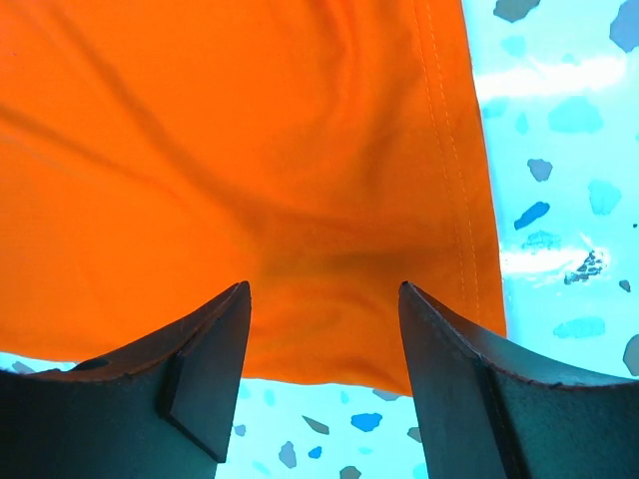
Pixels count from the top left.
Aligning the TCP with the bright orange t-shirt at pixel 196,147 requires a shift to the left.
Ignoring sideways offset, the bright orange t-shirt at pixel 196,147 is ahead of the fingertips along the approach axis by 8.6 centimetres.
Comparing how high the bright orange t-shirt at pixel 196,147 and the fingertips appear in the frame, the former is higher.
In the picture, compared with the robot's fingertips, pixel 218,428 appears lower.
